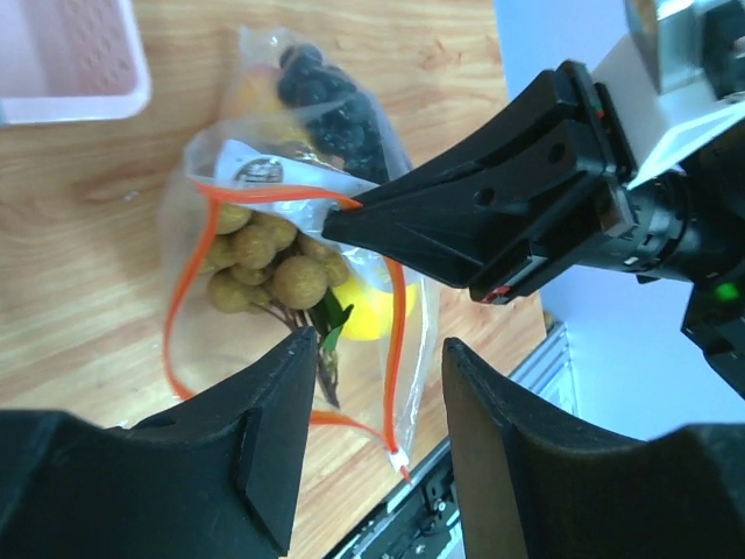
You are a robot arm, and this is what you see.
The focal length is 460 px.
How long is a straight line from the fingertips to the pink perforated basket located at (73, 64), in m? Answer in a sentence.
That's about 0.264 meters.
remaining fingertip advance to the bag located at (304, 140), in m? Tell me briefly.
About 0.161 meters.
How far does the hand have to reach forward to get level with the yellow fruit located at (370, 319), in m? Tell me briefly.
Approximately 0.091 meters.
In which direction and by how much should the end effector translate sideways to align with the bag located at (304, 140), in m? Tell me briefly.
Estimate: 0.049 meters left.
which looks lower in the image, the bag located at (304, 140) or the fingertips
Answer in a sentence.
The fingertips are lower in the image.
